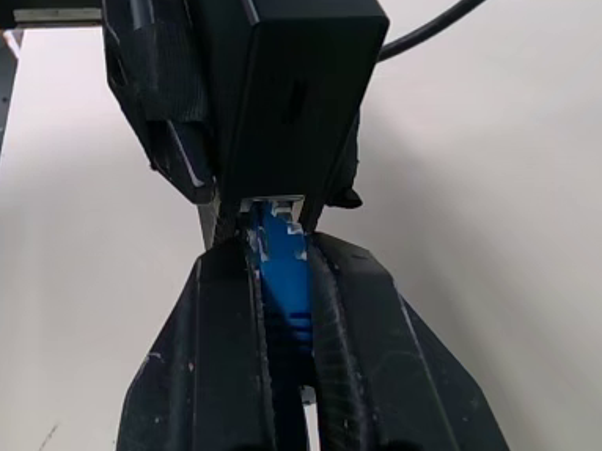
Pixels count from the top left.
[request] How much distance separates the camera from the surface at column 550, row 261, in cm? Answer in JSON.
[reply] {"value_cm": 24.8}
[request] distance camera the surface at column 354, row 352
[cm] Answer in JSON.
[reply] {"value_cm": 6.8}
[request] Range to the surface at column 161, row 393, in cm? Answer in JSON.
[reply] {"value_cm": 6.5}
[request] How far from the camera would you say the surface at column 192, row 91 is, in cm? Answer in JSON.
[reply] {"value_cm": 9.8}
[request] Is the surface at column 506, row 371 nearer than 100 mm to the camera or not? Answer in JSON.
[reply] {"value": false}
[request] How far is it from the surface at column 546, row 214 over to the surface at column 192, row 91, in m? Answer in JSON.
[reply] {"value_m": 0.201}
